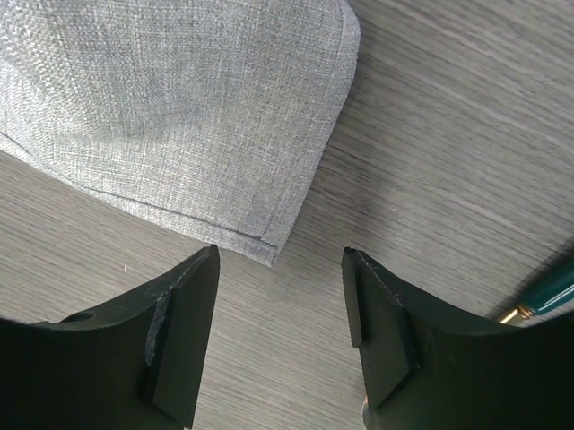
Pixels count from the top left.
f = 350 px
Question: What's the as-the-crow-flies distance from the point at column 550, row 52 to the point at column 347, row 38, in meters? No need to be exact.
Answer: Just about 0.07 meters.

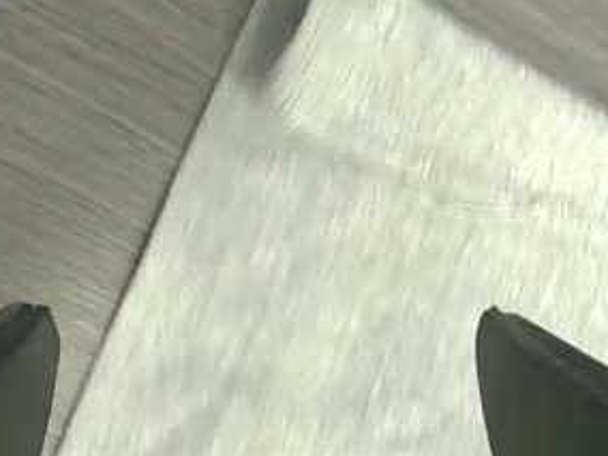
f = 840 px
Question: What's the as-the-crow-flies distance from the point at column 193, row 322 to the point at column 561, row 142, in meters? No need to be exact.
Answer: Just about 0.14 meters.

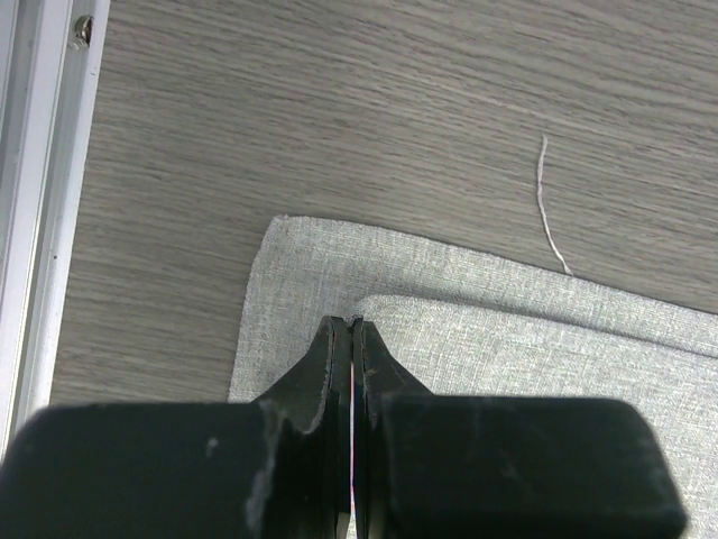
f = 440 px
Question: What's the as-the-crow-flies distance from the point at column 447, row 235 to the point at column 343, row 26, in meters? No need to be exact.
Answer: Just about 0.08 meters.

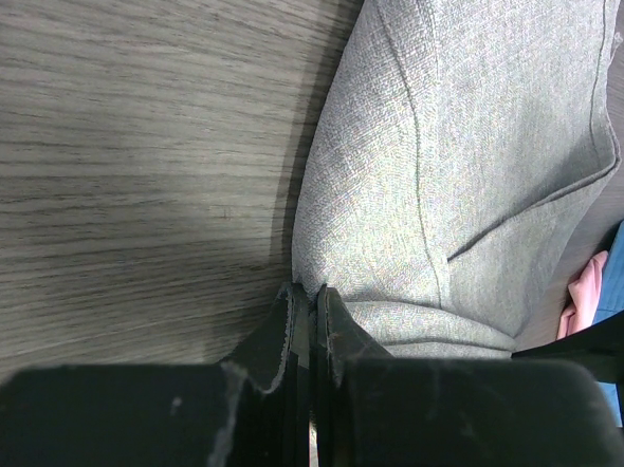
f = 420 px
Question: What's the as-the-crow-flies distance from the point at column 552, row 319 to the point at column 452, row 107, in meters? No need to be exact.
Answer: Just about 0.27 meters.

